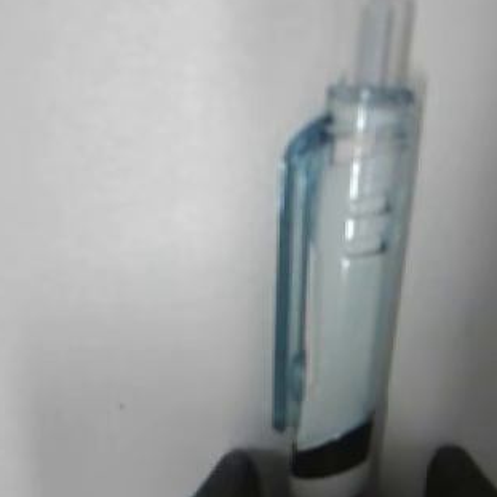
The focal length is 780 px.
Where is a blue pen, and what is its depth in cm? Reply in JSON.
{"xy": [347, 166], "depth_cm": 8.9}
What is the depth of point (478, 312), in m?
0.103
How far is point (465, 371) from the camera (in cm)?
10.6
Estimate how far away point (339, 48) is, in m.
0.091
